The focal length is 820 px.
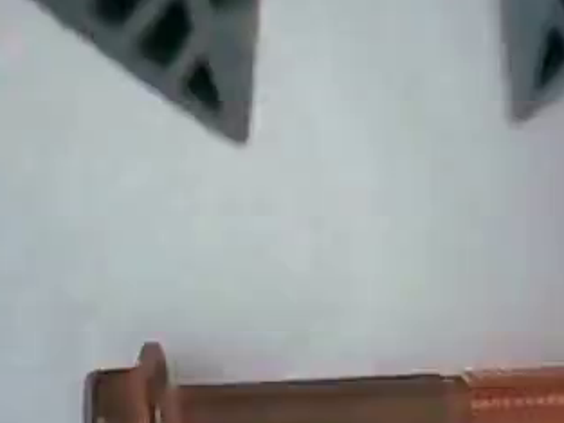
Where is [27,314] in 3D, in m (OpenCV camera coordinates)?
(-0.072, 0.029, 0.225)

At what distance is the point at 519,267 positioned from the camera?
0.734ft

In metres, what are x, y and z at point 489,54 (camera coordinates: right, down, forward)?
(0.055, -0.042, 0.230)

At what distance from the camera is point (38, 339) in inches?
8.81

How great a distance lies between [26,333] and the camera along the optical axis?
224 mm

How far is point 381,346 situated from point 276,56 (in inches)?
3.33

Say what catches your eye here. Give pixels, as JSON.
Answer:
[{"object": "copper bolt", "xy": [366, 413]}]

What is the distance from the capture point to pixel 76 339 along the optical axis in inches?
8.81

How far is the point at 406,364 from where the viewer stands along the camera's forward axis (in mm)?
221

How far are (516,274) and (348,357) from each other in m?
0.049

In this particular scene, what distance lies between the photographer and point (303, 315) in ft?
0.734

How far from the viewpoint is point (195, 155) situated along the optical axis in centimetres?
23.0

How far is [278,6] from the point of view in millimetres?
233
